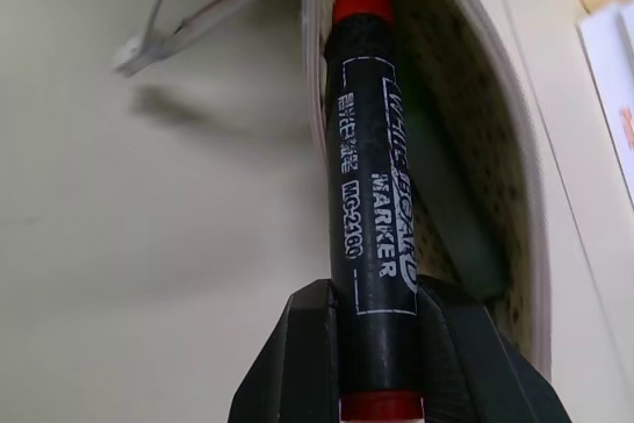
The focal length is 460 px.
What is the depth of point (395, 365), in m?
0.083
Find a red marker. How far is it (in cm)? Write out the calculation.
Pixel: (370, 222)
Endpoints: (330, 211), (411, 206)
Span in pixels = √((411 − 330)² + (211 − 206)²) = 81 px
Actual span ≈ 1.8 cm
Distance = focal length × actual span ÷ span in pixels = 460 × 1.8 ÷ 81 = 10.2 cm
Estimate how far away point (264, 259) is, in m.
0.164
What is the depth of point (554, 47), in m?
0.341
